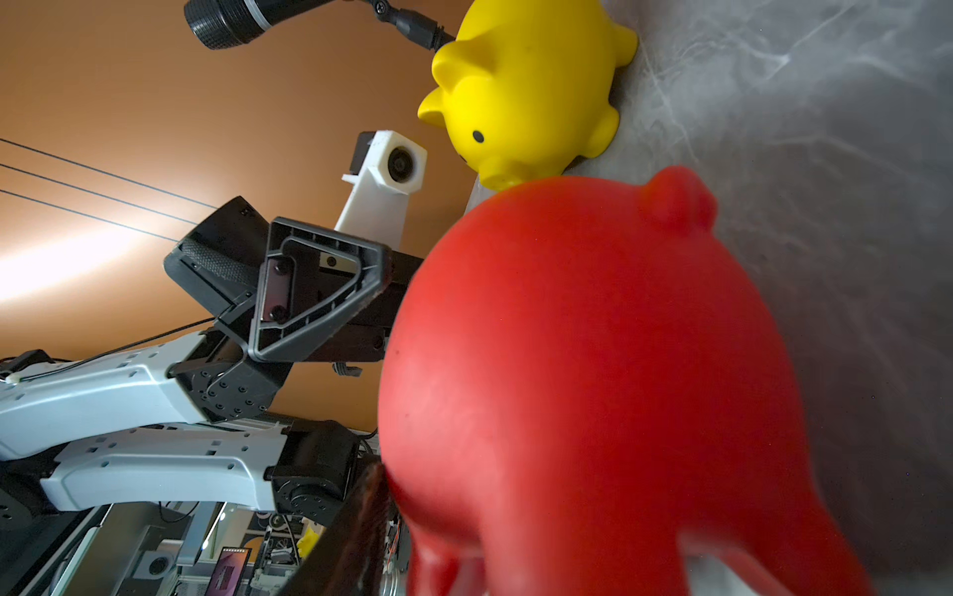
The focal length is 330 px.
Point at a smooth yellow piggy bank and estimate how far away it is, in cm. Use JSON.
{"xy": [527, 67], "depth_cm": 17.0}
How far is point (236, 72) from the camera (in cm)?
48.8
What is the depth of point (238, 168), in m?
0.54
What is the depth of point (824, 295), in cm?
8.8
